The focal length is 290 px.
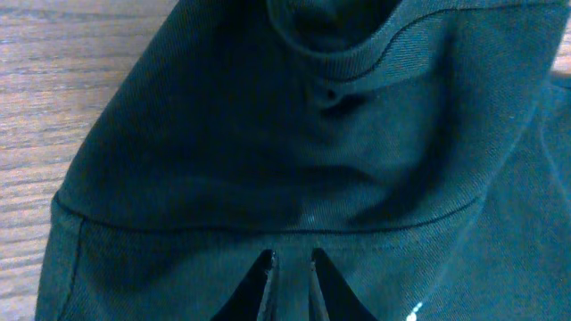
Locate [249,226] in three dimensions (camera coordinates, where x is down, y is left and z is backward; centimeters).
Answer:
(2.4, 1.4, -10.8)

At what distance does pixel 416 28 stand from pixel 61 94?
0.13 metres

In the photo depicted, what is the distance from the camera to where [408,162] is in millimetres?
115

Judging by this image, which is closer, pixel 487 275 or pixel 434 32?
pixel 434 32

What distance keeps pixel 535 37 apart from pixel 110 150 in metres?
0.15

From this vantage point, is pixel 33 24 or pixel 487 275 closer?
pixel 33 24

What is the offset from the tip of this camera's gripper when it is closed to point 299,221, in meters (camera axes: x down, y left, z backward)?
(-0.011, -0.005, -0.015)

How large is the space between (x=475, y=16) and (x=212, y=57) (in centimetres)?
9.3

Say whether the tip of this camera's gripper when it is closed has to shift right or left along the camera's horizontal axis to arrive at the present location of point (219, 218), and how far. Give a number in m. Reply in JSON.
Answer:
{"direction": "left", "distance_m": 0.024}

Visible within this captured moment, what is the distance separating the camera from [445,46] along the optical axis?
0.10 m

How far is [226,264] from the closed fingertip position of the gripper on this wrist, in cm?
2.5

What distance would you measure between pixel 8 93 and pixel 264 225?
103 mm

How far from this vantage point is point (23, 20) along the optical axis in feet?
0.34

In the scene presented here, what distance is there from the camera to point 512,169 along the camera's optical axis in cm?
12.6

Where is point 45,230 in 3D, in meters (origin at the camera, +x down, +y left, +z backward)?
(0.026, 0.091, -0.108)

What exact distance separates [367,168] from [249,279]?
67 millimetres

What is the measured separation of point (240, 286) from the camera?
2.64 inches

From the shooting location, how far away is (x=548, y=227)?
0.13m

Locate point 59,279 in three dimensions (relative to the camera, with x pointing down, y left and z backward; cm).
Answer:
(3.8, 7.4, -9.3)

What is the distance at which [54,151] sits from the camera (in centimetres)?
10.6

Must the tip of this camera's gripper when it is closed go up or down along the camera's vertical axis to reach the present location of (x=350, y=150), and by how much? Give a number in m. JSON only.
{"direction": "up", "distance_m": 0.038}

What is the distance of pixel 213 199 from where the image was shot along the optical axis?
107 millimetres

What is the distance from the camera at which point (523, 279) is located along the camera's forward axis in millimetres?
126

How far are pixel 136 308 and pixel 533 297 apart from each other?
0.16 m
